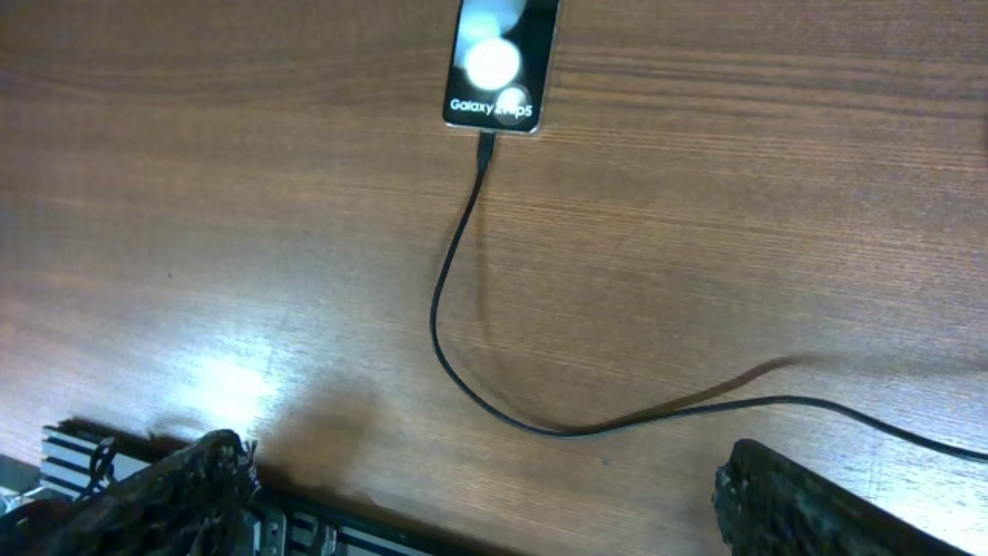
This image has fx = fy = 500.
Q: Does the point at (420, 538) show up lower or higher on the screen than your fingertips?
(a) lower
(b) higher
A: (a) lower
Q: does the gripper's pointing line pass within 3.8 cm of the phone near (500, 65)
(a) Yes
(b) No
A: (b) No
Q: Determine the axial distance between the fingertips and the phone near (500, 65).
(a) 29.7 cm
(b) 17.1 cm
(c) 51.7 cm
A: (a) 29.7 cm
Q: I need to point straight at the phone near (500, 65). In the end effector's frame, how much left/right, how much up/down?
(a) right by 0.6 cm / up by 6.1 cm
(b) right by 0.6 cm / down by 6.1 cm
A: (a) right by 0.6 cm / up by 6.1 cm
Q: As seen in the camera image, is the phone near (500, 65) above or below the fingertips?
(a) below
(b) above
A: (b) above
